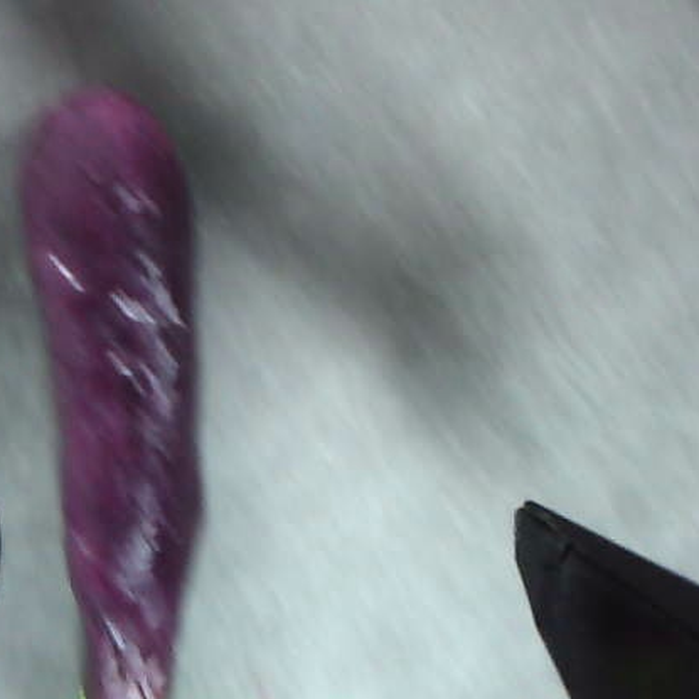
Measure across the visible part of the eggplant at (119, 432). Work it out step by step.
True span ≈ 3.3 cm
Endpoints: (58, 439), (195, 424)
Span in the image = √((195 − 58)² + (439 − 424)²) = 138 px
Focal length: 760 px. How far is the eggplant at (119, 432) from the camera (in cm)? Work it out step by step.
Depth = focal length × true span ÷ span in the image = 760 × 3.3 ÷ 138 = 18.2 cm
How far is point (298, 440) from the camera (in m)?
0.211
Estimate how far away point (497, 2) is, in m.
0.204
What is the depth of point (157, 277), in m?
0.177
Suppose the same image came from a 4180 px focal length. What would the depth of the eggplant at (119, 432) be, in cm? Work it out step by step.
Depth = focal length × true span ÷ span in the image = 4180 × 3.3 ÷ 138 = 100.0 cm
